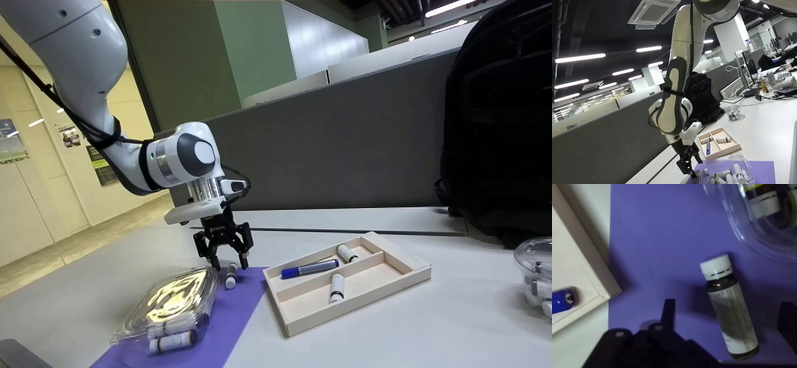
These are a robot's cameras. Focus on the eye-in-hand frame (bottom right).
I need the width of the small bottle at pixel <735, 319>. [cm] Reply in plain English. The real width of the small bottle at pixel <735, 319> is roughly 2.2cm.
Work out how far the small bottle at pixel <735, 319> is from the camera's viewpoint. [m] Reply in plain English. From where the picture was taken, the small bottle at pixel <735, 319> is about 0.167m away.
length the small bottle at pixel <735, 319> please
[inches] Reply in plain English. Lengthwise, the small bottle at pixel <735, 319> comes in at around 3.1in.
